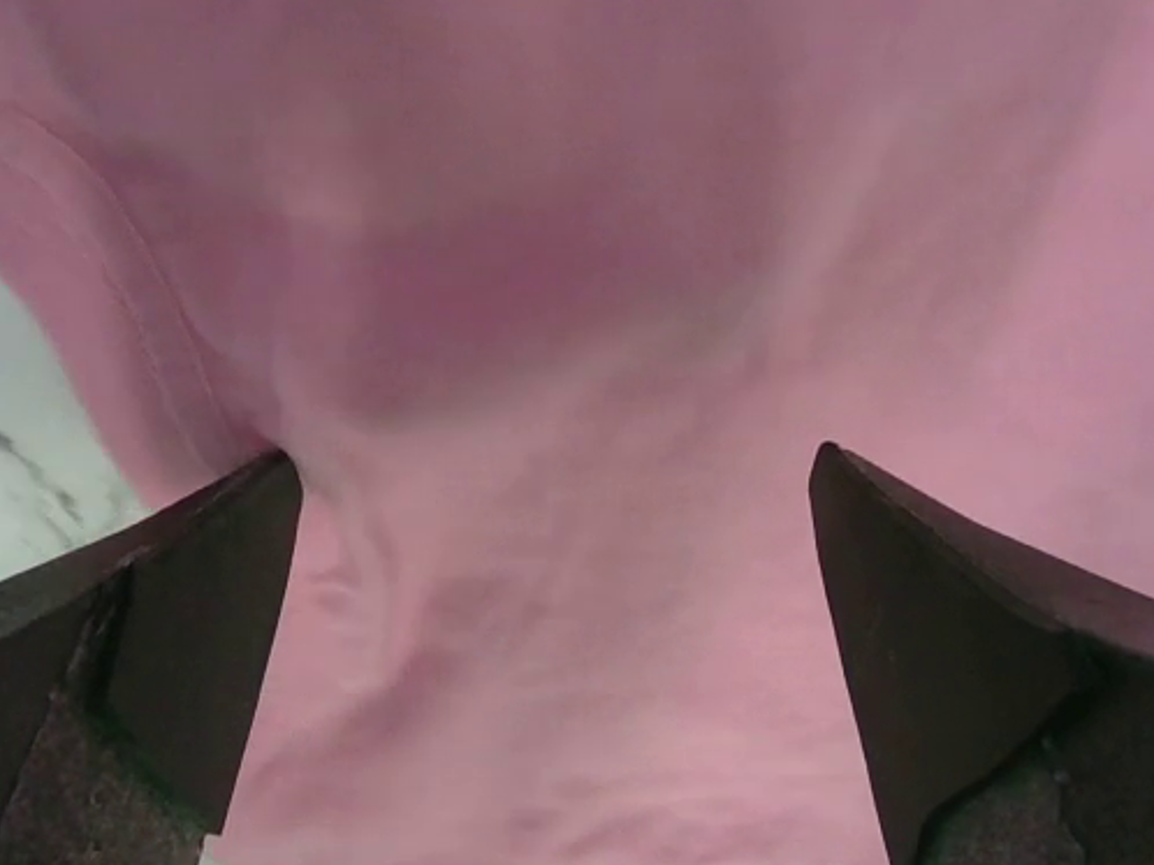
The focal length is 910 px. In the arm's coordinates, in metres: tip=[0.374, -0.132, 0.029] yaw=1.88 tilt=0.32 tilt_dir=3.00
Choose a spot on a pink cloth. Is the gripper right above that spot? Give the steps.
Pink cloth: at (543, 168)
Where the gripper would land: (535, 409)
Offset right in the image: about 0.001 m
Offset up in the image: about 0.047 m
Image right, in the arm's axes = (cos(yaw), sin(yaw)) = (cos(1.88), sin(1.88)) = (-0.304, 0.953)
Image up, in the arm's axes = (-sin(yaw), cos(yaw)) = (-0.953, -0.304)
Move = offset right * image right + offset up * image up = 0.001 * (-0.304, 0.953) + 0.047 * (-0.953, -0.304) = (-0.045, -0.013) m
Goal = tip + move = (0.374, -0.132) + (-0.045, -0.013) = (0.329, -0.145) m
Distance to move = sqrt((-0.045)^2 + (-0.013)^2) = 0.047 m
Lined up (within 0.02 m)? 0.047 >= 0.02, so no
